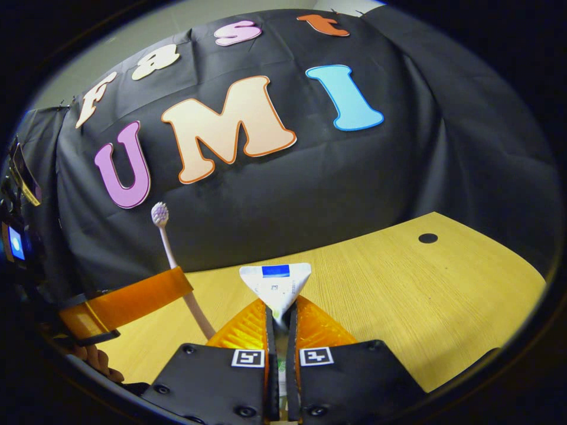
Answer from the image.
distance camera to the spot at column 268, row 300 = 0.112 m
viewer distance to the spot at column 263, row 110 = 0.451 m
the spot at column 326, row 238 range from camera = 0.555 m
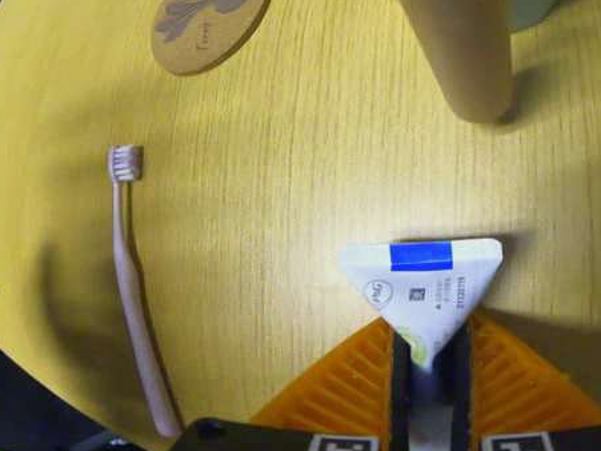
distance camera to the spot at column 247, row 410 = 0.190 m
viewer distance to the spot at column 421, row 282 = 0.121 m
the spot at column 163, row 168 range from camera = 0.213 m
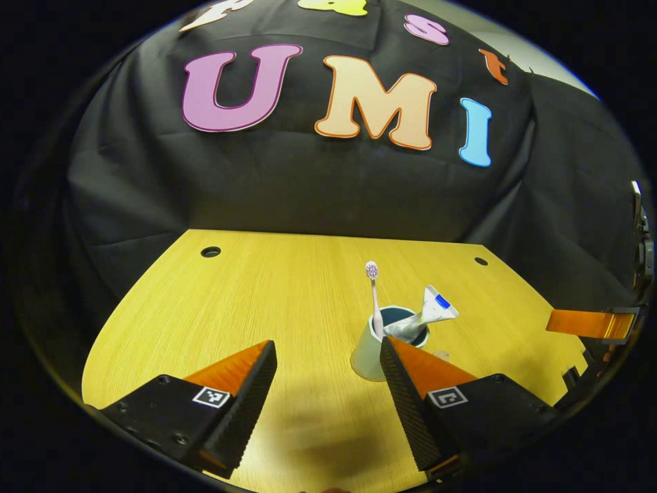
distance camera to the spot at column 194, row 378 = 0.076 m
viewer distance to the spot at column 361, row 175 = 0.565 m
the spot at column 404, row 283 range from camera = 0.496 m
